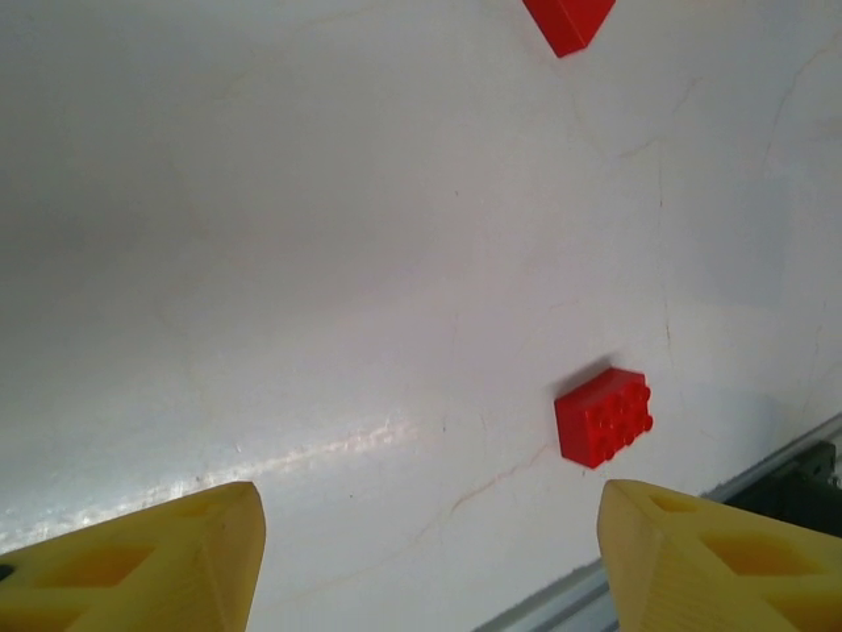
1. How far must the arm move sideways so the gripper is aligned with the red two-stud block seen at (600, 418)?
Right by 8.1 cm.
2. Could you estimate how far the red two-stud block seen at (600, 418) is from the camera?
24.1 cm.
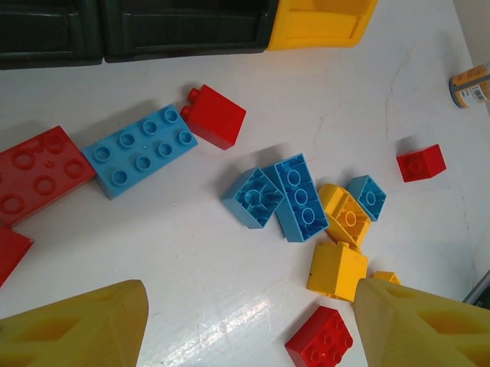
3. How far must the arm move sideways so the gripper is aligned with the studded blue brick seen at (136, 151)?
Left by 6.7 cm.
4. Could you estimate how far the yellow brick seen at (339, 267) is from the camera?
23.2 cm.
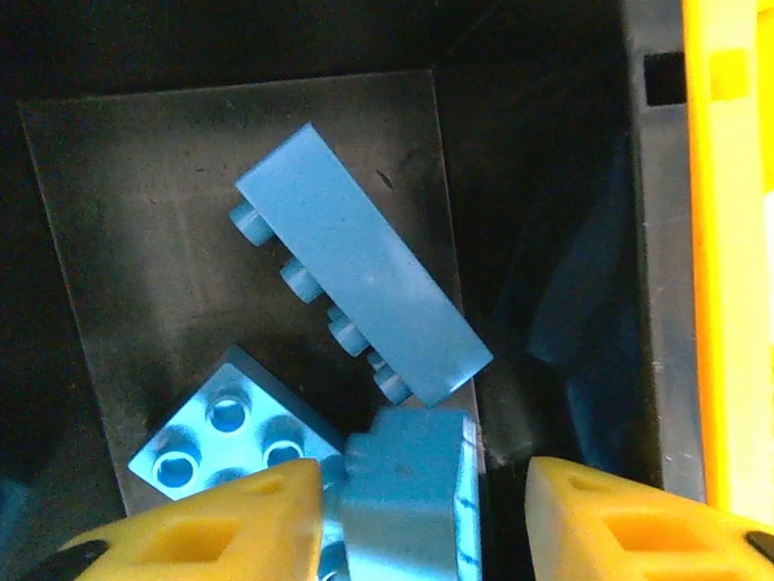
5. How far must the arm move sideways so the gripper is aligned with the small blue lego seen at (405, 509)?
Left by 0.3 cm.
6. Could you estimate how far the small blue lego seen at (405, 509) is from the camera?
8.7 cm.
